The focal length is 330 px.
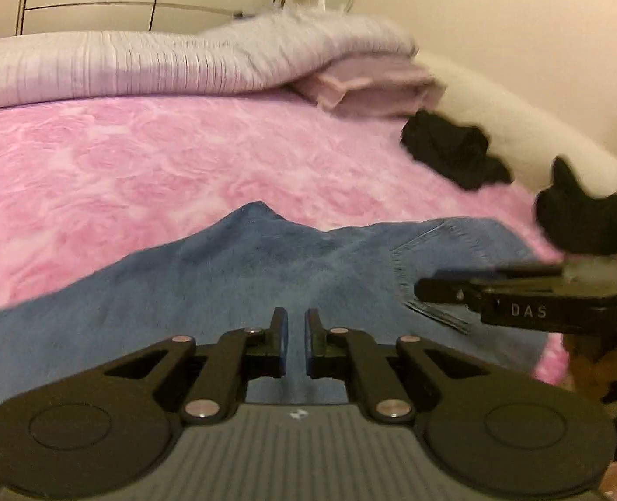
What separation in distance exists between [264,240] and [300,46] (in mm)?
741

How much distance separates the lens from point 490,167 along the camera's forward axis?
71.2cm

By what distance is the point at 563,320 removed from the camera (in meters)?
0.129

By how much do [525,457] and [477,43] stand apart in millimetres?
1446

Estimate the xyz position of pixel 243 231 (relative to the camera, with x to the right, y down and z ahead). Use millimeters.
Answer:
(-53, -16, 263)

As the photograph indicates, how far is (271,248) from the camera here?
10.48 inches

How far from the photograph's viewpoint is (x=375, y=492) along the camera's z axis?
1.58 inches

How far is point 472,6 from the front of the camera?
3.094ft

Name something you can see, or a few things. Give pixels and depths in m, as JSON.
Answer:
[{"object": "pale purple quilt", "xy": [151, 62], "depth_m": 0.560}, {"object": "white pillow", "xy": [523, 128], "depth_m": 0.825}, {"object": "pocket", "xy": [436, 259], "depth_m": 0.302}, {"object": "folded pink cloth", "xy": [374, 88], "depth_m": 0.889}]

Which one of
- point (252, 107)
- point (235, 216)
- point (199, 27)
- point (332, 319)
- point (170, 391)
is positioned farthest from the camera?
point (199, 27)

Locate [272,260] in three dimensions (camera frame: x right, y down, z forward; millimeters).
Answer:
(-29, 8, 259)

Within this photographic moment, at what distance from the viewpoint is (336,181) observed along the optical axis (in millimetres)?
490

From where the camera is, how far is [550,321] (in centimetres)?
13.4

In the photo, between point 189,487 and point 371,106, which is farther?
point 371,106

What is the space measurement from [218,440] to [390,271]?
24.7 cm

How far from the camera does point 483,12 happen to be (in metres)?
0.915

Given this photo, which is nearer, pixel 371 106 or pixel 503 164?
pixel 503 164

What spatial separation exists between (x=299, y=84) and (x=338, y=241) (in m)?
0.779
